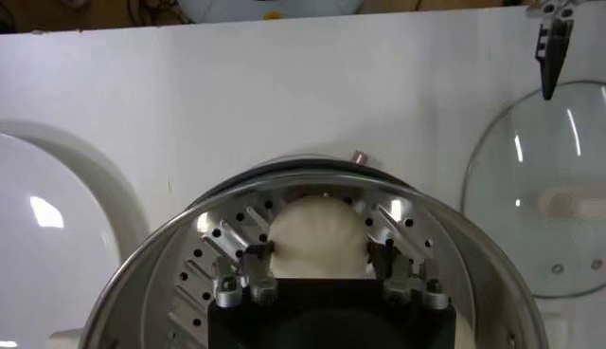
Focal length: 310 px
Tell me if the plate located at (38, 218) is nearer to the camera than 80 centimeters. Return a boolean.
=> True
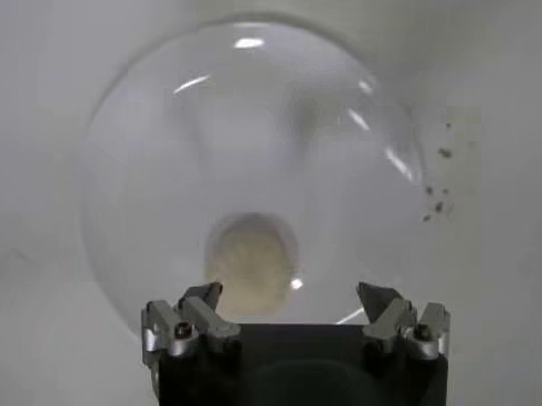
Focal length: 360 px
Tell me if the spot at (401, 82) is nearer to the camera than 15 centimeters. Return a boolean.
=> False
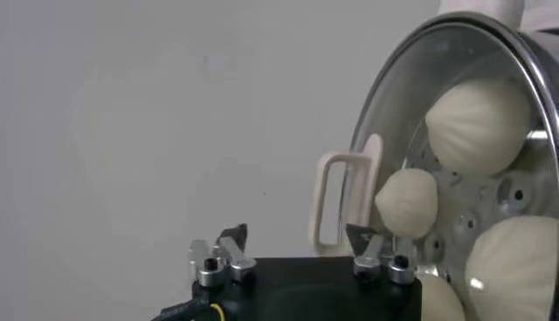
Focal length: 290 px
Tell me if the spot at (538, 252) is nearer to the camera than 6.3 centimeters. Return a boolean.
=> False
